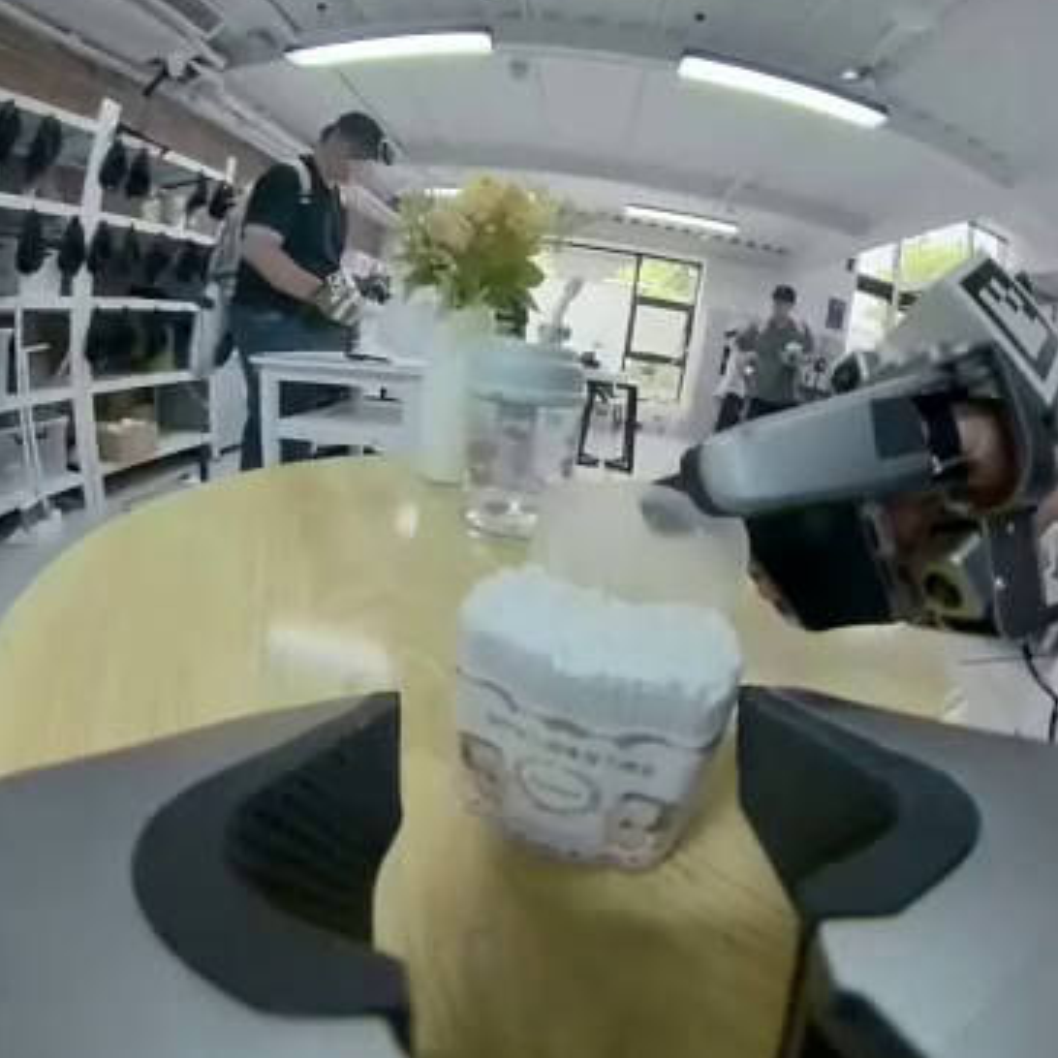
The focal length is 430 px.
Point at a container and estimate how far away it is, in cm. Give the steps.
Location: (521, 385)
Opposite edges: (466, 436), (573, 441)
Size in the image = sqrt((573 - 466)^2 + (441 - 436)^2) = 107 px
True size ≈ 8.4 cm
Depth = focal length * true size / size in the image = 430 * 8.4 / 107 = 33.8 cm
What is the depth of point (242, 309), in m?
1.275
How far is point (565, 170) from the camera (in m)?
3.817
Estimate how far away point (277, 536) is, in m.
0.278
